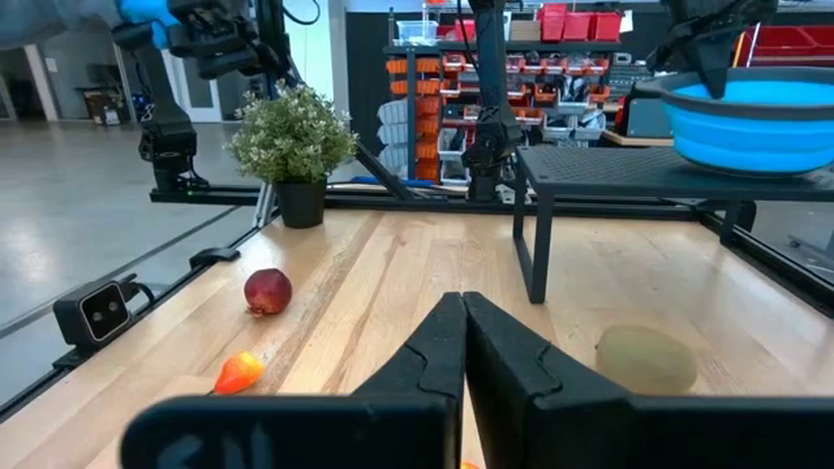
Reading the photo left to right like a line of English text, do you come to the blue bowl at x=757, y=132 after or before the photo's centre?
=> after
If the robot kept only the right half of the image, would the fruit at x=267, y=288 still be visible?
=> no
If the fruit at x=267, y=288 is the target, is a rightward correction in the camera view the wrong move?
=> yes
